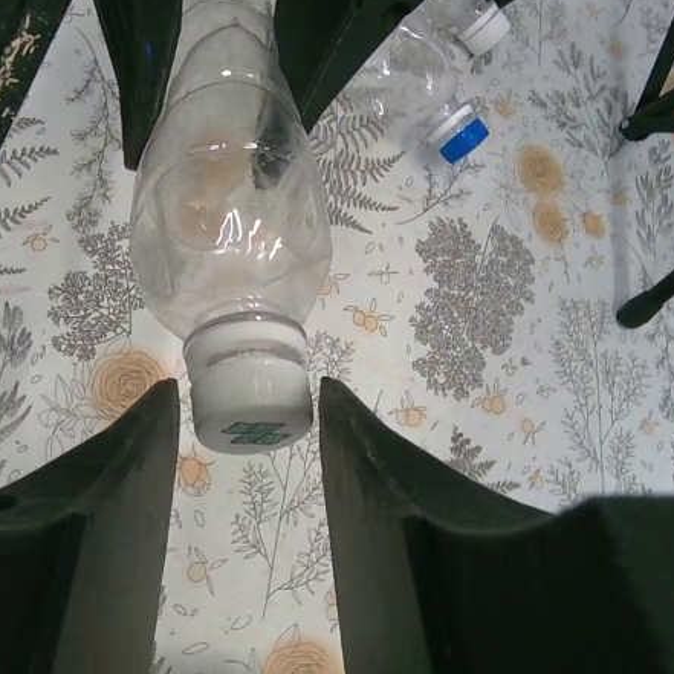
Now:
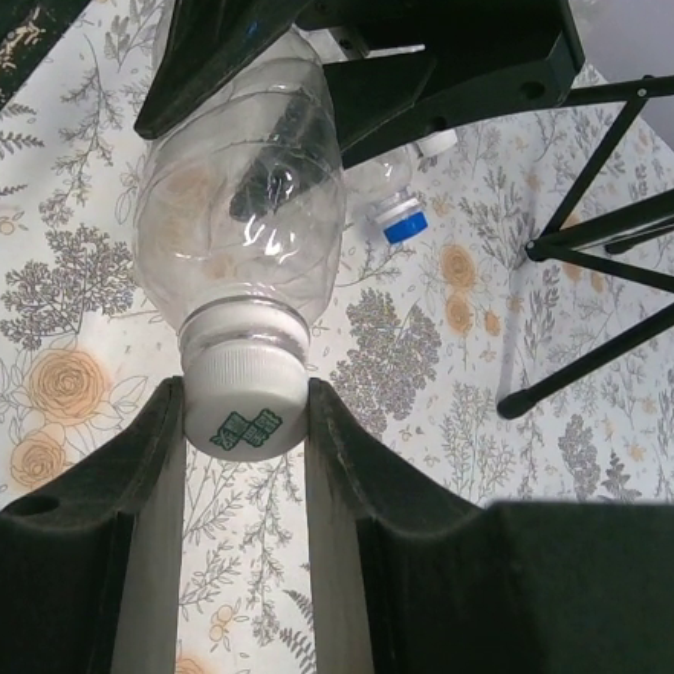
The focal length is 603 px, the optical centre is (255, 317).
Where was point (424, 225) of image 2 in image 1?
[484, 133]
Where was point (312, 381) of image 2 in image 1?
moved
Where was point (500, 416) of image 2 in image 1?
[622, 327]
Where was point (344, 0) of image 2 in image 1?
out of view
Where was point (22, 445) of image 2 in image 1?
hidden
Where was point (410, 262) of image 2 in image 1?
[480, 177]
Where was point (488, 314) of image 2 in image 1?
[586, 214]
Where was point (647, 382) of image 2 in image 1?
out of view
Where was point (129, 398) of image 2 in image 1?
hidden
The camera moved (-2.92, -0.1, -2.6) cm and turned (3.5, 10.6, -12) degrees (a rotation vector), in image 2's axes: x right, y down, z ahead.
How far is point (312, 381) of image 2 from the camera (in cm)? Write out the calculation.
In image 1: it moved, so can't triangulate
Depth: about 14.5 cm
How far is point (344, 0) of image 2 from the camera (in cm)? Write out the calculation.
In image 1: out of view, so can't triangulate
Depth: about 21.0 cm
